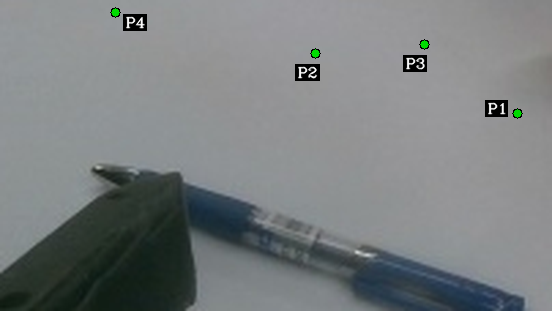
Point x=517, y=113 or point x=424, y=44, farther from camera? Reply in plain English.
It would be point x=424, y=44.
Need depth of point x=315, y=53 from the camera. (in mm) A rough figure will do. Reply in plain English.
Maybe 274mm.
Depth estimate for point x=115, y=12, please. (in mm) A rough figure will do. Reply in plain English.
It's about 290mm away.
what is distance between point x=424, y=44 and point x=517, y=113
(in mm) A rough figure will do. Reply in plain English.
It's about 62mm.
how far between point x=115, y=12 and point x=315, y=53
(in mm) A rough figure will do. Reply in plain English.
About 93mm apart.
